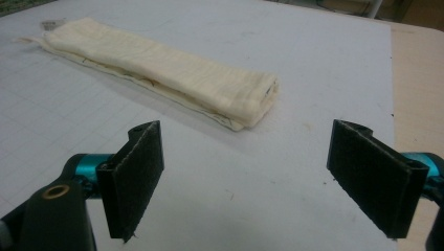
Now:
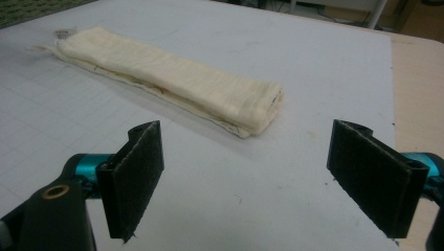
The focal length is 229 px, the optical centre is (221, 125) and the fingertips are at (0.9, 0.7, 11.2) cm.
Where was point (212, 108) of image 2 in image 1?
[203, 100]
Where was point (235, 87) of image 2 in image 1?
[227, 78]
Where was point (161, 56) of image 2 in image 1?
[152, 48]
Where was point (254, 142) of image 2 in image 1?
[248, 135]
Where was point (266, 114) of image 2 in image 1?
[259, 106]
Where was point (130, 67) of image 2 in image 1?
[119, 59]
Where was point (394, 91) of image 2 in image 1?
[393, 81]
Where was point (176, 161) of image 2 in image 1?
[166, 156]
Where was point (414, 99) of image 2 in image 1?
[414, 90]
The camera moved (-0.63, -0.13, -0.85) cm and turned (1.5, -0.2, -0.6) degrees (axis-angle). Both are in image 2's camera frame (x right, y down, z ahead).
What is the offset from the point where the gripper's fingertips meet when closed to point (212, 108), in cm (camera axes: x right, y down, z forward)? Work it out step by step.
Same point in image 1: (203, 100)
Lens distortion: small
With the camera's turn undone = (203, 100) rotated by (-1.5, 0.2, 0.6) degrees = (204, 106)
Disparity in x = 204 - 212 = -8 px, too small to triangulate
Depth by eye ≈ 21.2 cm
Right of the camera = (x - centre x) · depth / focal length = (212 - 221) · 21.2 / 229 = -0.8 cm
Down from the camera = (y - centre y) · depth / focal length = (108 - 125) · 21.2 / 229 = -1.6 cm
From the fingertips = (right, down, depth) - fingertips = (-0.8, -1.6, 21.2) - (0.9, 0.7, 11.2) = (-1.7, -2.3, 10.0) cm
Would closing now pinch that exact spot? no
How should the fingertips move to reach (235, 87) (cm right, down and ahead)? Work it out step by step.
Same point in image 1: (227, 78)
Lens distortion: small
With the camera's turn undone = (227, 78) rotated by (-1.5, 0.2, 0.6) degrees = (228, 84)
Disparity in x = 228 - 235 = -7 px, too small to triangulate
Depth by eye ≈ 23.7 cm
Right of the camera = (x - centre x) · depth / focal length = (235 - 221) · 23.7 / 229 = 1.4 cm
Down from the camera = (y - centre y) · depth / focal length = (87 - 125) · 23.7 / 229 = -3.9 cm
From the fingertips = (right, down, depth) - fingertips = (1.4, -3.9, 23.7) - (0.9, 0.7, 11.2) = (0.5, -4.6, 12.5) cm
Would closing now pinch that exact spot? no
